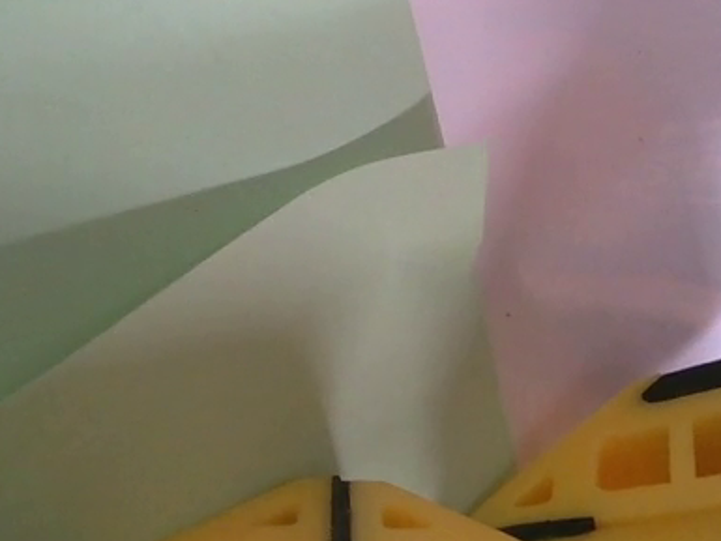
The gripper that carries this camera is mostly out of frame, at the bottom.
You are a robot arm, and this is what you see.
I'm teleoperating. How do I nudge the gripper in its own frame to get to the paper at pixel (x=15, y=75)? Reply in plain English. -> Looks like 1.2 inches left, 2.2 inches up and 0.0 inches forward.
